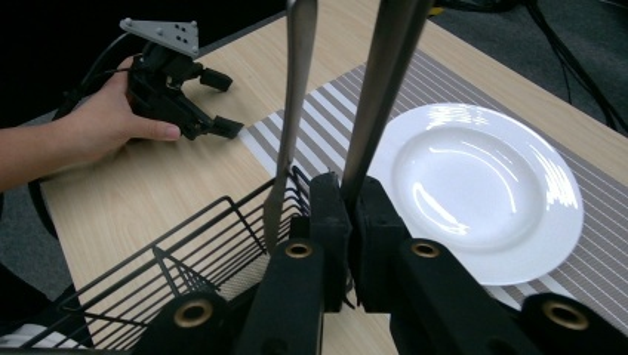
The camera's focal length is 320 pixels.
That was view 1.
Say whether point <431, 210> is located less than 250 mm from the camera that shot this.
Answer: No.
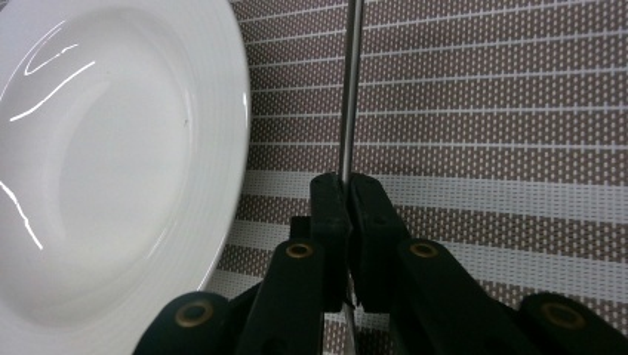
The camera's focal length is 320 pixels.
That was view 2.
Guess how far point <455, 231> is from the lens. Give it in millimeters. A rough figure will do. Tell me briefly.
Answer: It's 111 mm away.
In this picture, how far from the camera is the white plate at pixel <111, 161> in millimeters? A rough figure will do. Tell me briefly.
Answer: That's 168 mm.
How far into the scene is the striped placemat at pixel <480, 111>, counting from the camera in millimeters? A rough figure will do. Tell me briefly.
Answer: That's 115 mm.
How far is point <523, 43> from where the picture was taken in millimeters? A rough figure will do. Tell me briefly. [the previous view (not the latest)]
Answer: About 1390 mm.
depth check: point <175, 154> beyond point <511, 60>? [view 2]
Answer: Yes.
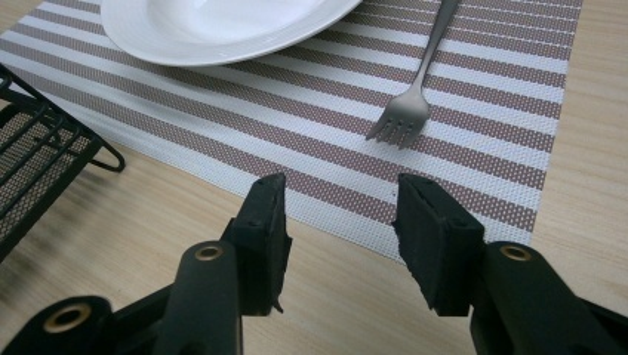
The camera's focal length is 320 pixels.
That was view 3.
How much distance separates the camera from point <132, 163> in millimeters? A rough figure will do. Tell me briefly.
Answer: I'd say 199 mm.
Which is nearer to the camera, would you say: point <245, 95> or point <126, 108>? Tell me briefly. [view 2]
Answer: Point <245, 95> sits closer.
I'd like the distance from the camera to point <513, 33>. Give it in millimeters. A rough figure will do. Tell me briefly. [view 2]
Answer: It's roughly 115 mm from the lens.
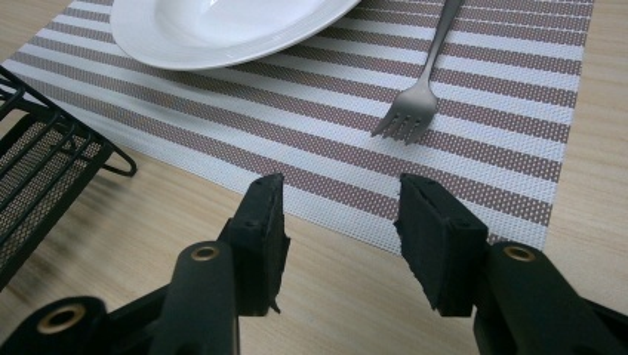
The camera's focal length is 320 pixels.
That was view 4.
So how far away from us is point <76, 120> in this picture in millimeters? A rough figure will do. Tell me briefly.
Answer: Looks like 160 mm.
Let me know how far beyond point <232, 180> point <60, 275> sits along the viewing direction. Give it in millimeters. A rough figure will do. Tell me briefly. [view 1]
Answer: Looks like 643 mm.
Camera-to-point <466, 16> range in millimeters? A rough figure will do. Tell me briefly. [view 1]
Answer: I'd estimate 1506 mm.
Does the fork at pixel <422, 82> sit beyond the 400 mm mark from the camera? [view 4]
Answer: No.
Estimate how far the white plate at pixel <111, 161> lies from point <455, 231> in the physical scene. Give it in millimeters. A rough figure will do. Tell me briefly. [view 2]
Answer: My estimate is 167 mm.
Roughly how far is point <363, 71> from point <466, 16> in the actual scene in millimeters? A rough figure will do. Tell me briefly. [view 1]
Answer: I get 1366 mm.
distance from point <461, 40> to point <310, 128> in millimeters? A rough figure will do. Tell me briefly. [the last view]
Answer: Roughly 109 mm.
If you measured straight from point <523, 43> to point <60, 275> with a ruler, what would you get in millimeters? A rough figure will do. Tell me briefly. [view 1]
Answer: Looks like 1982 mm.
